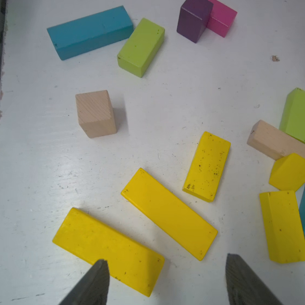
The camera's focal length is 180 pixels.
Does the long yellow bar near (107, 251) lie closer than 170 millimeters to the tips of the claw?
Yes
